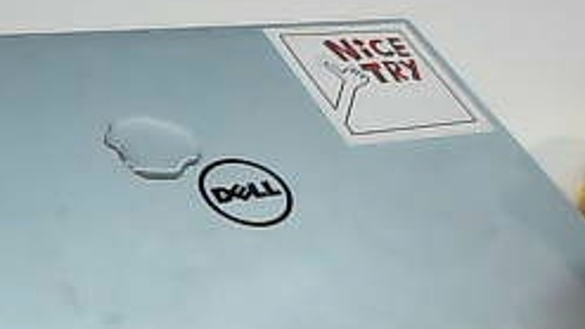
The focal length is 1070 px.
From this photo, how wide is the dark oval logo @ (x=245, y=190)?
Around 3.9 cm, I'd say.
